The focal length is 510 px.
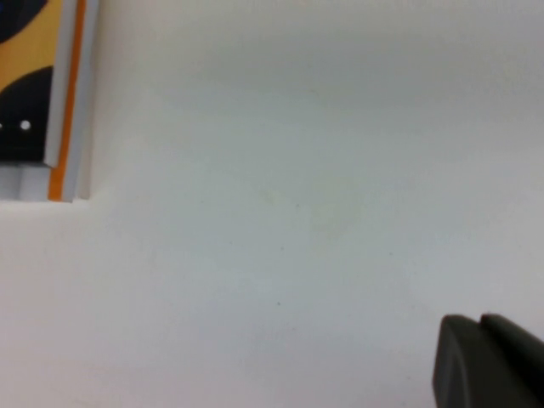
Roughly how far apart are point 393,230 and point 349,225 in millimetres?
24

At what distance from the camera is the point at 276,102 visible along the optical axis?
0.31 m

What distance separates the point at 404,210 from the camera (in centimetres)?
29.0

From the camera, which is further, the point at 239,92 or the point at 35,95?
the point at 239,92

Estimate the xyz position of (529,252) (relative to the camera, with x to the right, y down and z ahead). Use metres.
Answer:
(0.140, 0.020, 0.281)

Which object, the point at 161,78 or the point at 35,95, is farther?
the point at 161,78

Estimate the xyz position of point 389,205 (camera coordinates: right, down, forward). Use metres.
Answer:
(0.067, -0.006, 0.291)

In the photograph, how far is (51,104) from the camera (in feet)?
0.90

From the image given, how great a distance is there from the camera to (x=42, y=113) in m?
0.27

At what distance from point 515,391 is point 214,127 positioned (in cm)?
25.0

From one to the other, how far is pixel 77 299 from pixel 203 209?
0.290ft

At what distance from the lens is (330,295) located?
0.939 feet

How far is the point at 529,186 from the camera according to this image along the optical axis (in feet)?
0.94

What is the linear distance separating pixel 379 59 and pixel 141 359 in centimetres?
22.1

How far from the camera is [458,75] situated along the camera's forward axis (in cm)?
30.0

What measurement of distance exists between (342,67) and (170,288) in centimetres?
16.4

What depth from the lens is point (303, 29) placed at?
314mm

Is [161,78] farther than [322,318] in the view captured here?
Yes

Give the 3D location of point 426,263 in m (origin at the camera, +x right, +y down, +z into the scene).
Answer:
(0.086, 0.026, 0.285)

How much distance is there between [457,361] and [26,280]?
0.27 meters

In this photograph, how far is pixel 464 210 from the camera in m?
0.29
